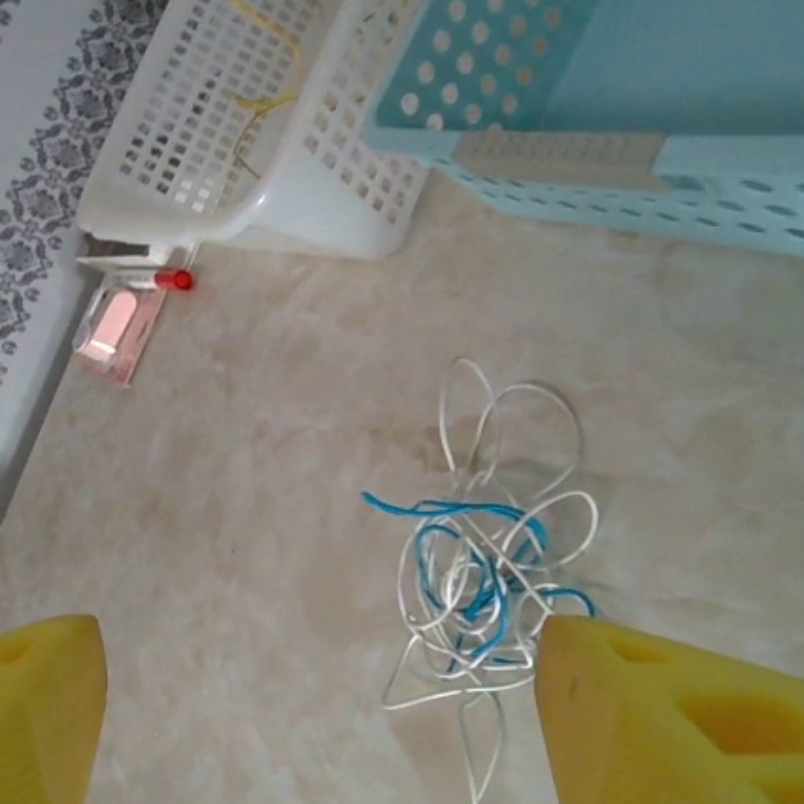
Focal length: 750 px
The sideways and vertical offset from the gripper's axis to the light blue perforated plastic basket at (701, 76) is 15.1 cm right and 5.1 cm up.
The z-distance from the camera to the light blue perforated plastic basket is 28.9 cm.
